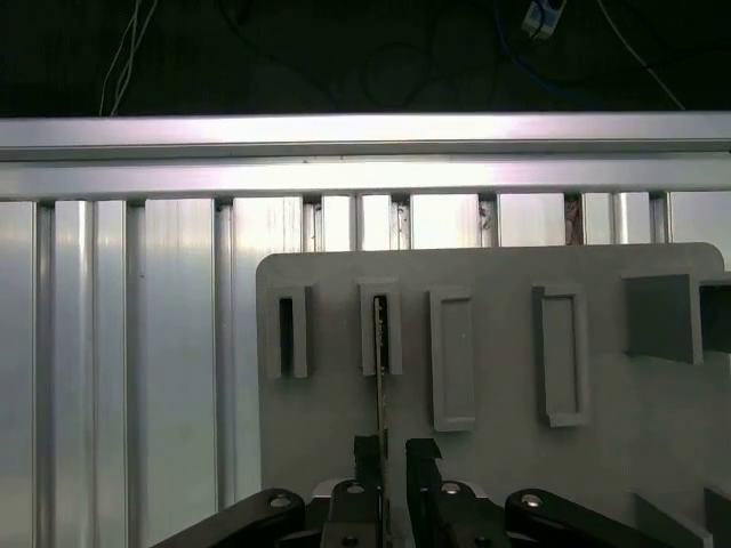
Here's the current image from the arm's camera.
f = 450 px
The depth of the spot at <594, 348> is 197 mm.
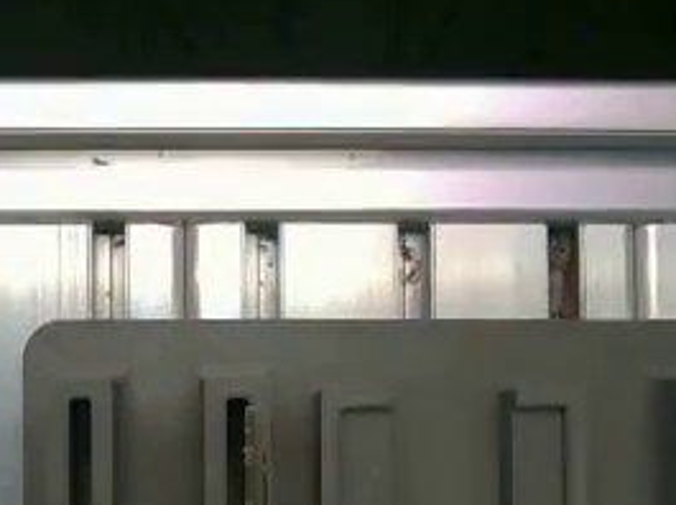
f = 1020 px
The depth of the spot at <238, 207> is 265 mm.
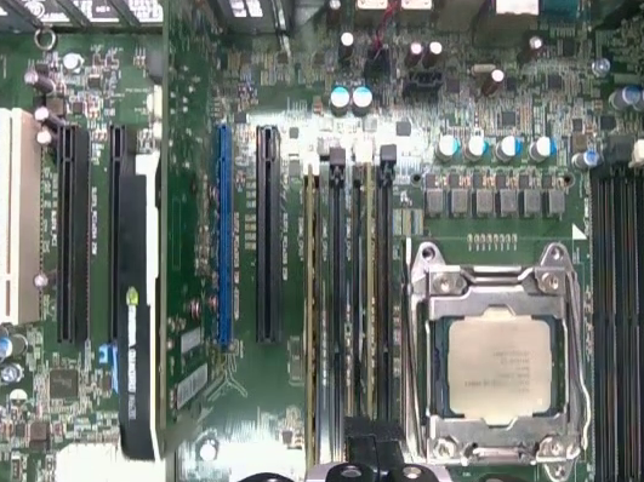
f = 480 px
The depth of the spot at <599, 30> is 210 mm.
